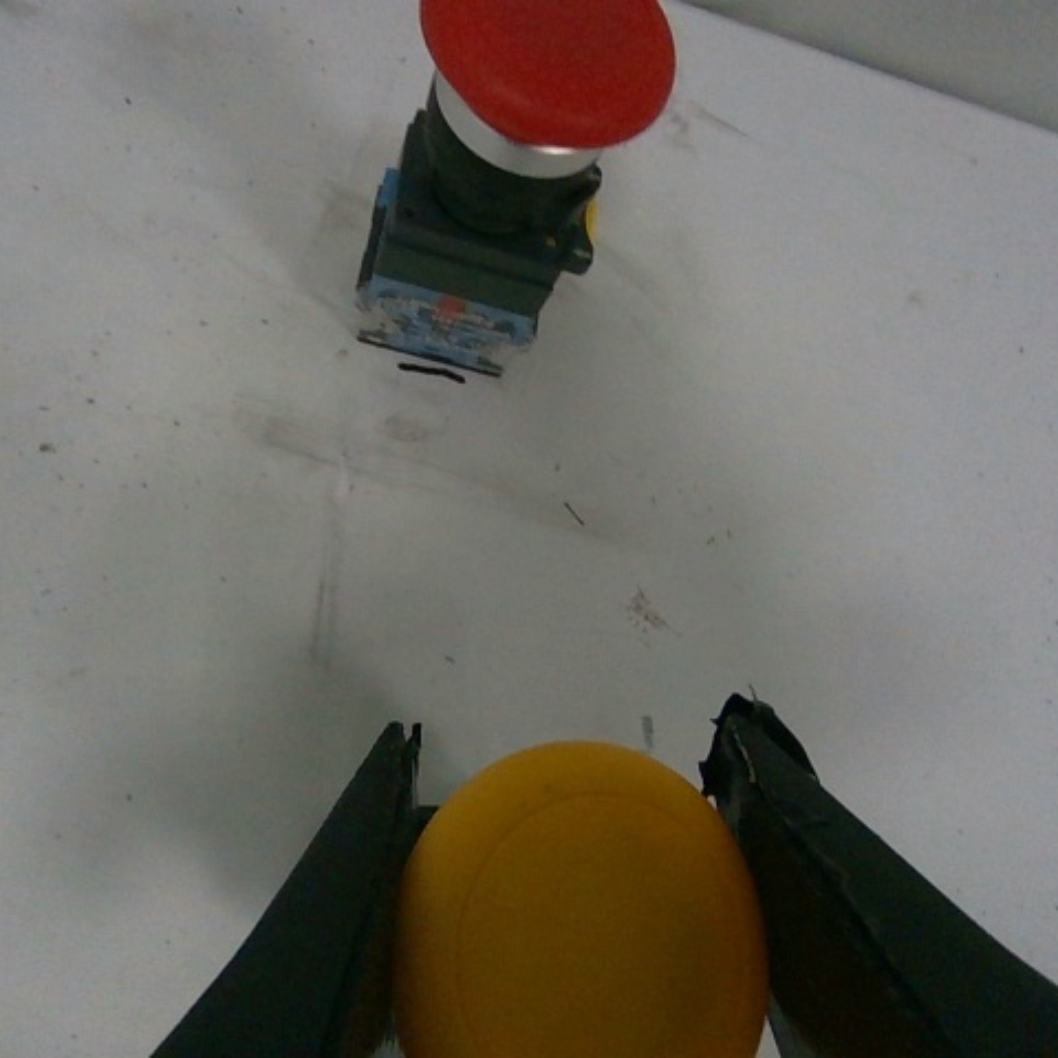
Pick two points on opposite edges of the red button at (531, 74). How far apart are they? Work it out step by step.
Real size ≈ 3.4 cm
Opposite edges: (444, 74), (673, 74)
Size in pixels = 673 - 444 = 229 px
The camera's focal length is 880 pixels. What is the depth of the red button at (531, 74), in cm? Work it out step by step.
Depth = focal length × real size / size in pixels = 880 × 3.4 / 229 = 13.1 cm
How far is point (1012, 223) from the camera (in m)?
0.247
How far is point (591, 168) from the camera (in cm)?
13.8
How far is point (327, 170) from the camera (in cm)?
19.5
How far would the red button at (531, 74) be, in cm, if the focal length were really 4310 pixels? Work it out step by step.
Depth = focal length × real size / size in pixels = 4310 × 3.4 / 229 = 64.0 cm
